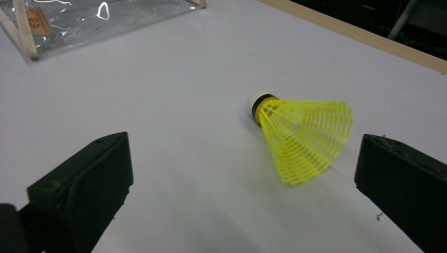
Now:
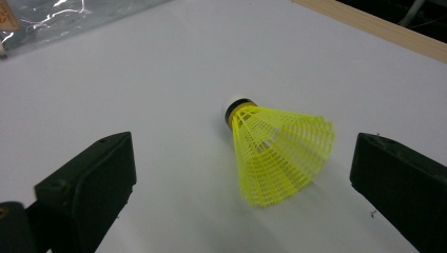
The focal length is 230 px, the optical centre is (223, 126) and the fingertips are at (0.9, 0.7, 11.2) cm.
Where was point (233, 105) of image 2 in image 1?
[258, 100]
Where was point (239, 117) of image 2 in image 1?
[267, 109]
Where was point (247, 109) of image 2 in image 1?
[273, 101]
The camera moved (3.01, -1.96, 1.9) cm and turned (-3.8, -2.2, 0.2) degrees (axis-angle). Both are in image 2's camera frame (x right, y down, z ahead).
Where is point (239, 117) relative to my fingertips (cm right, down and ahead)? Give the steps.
In image 1: (267, 109)
Lens distortion: small
Corrected for the turn = (267, 109) rotated by (3.8, 2.2, -0.2) degrees = (276, 93)
Disparity in x = 276 - 239 = 37 px
Pixels from centre = 276 - 223 = 53 px
Depth = (focal length · move right - pixels from centre · move ahead) / disparity = (230 · 3.01 - 53 · 1.9) / 37 = (692.3 - 100.7) / 37 = 591.6 / 37 = 16.0 cm
Right of the camera = (x - centre x) · depth / focal length = (239 - 223) · 16.0 / 230 = 1.1 cm
Down from the camera = (y - centre y) · depth / focal length = (117 - 126) · 16.0 / 230 = -0.6 cm
From the fingertips = (right, down, depth) - fingertips = (1.1, -0.6, 16.0) - (0.9, 0.7, 11.2) = (0.2, -1.3, 4.8) cm
Between the fingers? no
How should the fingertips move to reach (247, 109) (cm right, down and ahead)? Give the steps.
In image 1: (273, 101)
Lens distortion: small
Corrected for the turn = (273, 101) rotated by (3.8, 2.2, -0.2) degrees = (283, 85)
Disparity in x = 283 - 247 = 36 px
Pixels from centre = 283 - 223 = 60 px
Depth = (focal length · move right - pixels from centre · move ahead) / disparity = (230 · 3.01 - 60 · 1.9) / 36 = (692.3 - 114) / 36 = 578.3 / 36 = 16.1 cm
Right of the camera = (x - centre x) · depth / focal length = (247 - 223) · 16.1 / 230 = 1.7 cm
Down from the camera = (y - centre y) · depth / focal length = (109 - 126) · 16.1 / 230 = -1.2 cm
From the fingertips = (right, down, depth) - fingertips = (1.7, -1.2, 16.1) - (0.9, 0.7, 11.2) = (0.8, -1.9, 4.9) cm
Between the fingers? no
